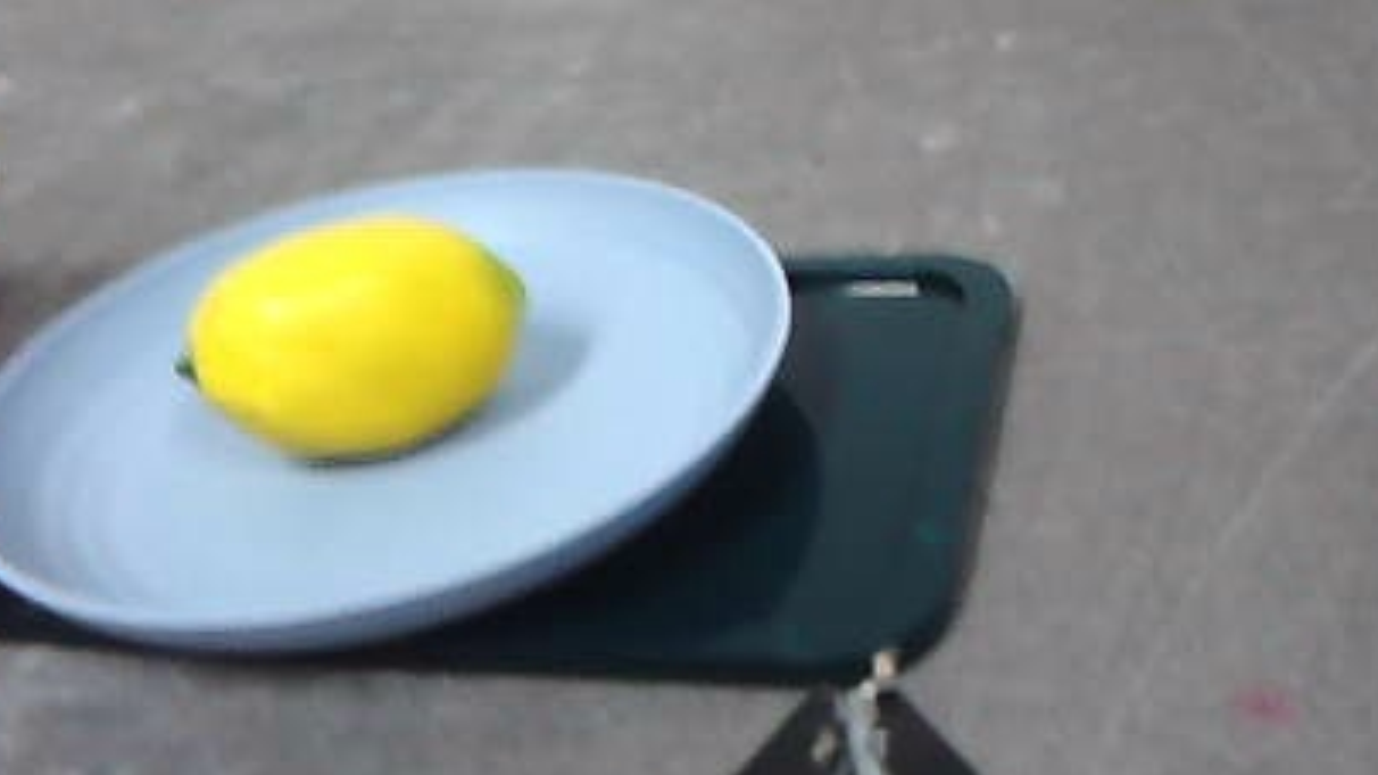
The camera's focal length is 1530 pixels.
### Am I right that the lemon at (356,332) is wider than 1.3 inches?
yes

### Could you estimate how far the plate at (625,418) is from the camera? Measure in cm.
The depth is 38.0 centimetres.

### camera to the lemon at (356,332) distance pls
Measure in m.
The lemon at (356,332) sits about 0.350 metres away.

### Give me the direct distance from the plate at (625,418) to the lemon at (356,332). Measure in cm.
approx 6.7 centimetres

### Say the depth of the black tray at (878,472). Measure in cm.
Roughly 36.0 centimetres.

